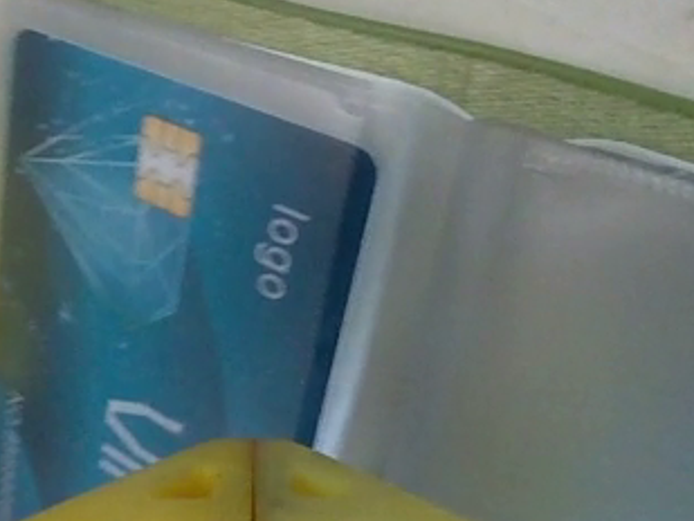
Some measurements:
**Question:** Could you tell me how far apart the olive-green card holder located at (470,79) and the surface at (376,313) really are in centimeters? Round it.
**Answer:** ~3 cm

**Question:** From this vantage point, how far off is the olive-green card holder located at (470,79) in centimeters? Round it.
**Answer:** Looks like 9 cm.

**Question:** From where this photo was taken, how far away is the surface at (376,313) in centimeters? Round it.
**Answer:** Depth: 10 cm.

